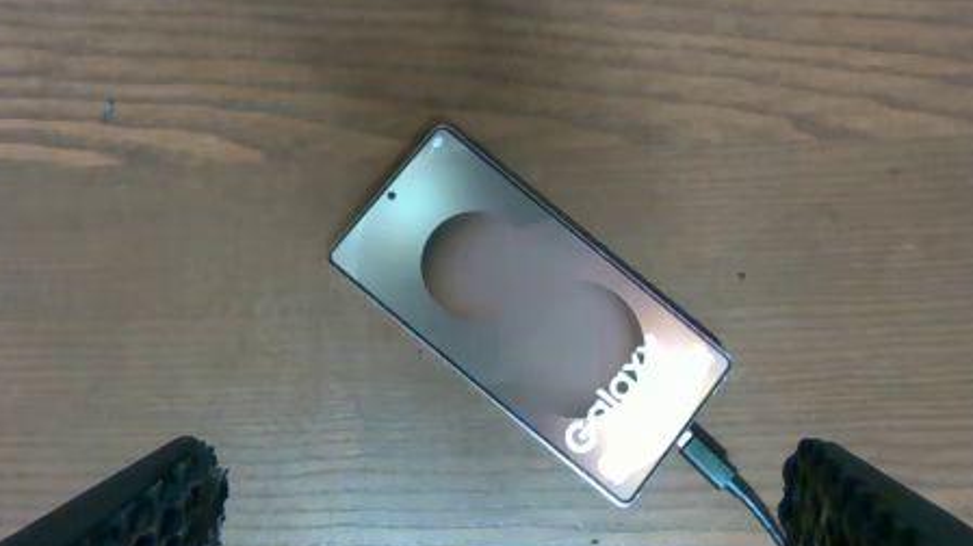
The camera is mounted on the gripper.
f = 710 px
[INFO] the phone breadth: 8 centimetres.
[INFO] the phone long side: 16 centimetres.
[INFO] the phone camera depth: 29 centimetres.
